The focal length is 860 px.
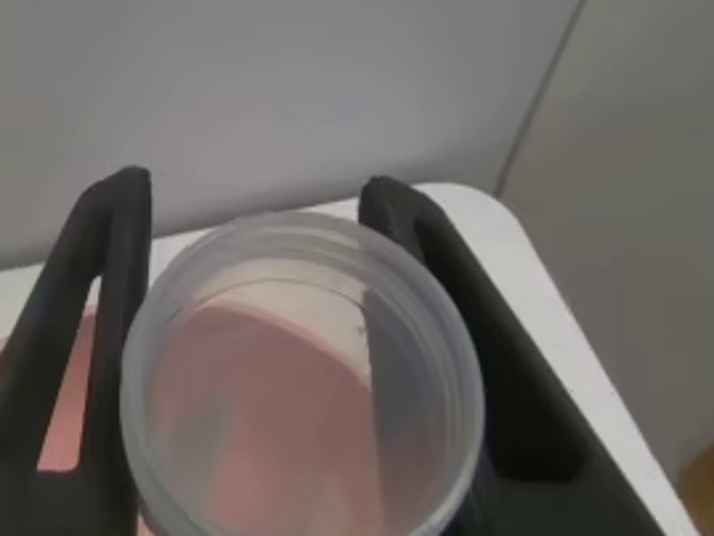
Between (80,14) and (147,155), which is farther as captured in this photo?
(147,155)

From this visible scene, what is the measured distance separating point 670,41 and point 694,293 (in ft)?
0.898

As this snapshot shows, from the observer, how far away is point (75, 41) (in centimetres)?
24.0

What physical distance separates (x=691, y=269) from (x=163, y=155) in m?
0.374

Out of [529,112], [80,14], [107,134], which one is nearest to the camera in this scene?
[80,14]

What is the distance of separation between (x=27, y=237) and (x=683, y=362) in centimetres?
54.2

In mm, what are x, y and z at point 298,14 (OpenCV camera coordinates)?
(-19, -79, 268)

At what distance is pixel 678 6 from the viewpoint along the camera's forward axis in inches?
13.46

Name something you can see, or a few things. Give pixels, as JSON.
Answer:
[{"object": "empty clear tube", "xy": [301, 407]}]

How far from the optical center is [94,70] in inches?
9.87

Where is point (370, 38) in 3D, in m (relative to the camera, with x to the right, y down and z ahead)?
(0.003, -0.076, 0.290)

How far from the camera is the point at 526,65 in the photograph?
1.099ft

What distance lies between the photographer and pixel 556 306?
1.111 feet

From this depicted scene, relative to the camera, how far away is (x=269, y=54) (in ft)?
0.907

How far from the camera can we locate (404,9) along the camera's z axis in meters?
0.285

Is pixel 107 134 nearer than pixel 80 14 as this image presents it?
No

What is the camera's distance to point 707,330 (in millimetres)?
662

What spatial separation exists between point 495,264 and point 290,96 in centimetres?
10.5
